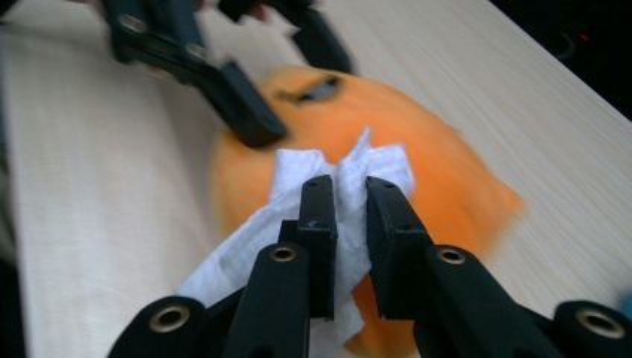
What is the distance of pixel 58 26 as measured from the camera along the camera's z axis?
240mm

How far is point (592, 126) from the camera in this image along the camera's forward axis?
0.372 metres

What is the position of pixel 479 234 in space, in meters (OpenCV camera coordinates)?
(0.054, 0.018, 0.106)

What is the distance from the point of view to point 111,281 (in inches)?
6.15

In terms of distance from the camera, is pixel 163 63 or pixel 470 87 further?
pixel 470 87

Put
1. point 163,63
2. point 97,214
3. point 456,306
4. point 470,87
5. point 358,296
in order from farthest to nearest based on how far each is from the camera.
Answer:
point 470,87
point 97,214
point 163,63
point 358,296
point 456,306

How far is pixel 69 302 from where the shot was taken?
0.147m

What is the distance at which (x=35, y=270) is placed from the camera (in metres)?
0.150

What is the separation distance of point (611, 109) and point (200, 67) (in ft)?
1.679

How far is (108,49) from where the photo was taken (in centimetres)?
24.0

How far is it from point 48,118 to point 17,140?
2.1 cm

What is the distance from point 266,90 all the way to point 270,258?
105 millimetres

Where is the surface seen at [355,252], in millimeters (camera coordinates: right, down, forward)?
(11, 21, 90)

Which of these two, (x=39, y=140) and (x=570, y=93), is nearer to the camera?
(x=39, y=140)

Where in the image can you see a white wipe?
(339, 194)

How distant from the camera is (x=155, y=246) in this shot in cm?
17.1

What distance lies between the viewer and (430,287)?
63 mm

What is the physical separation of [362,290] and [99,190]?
0.532ft
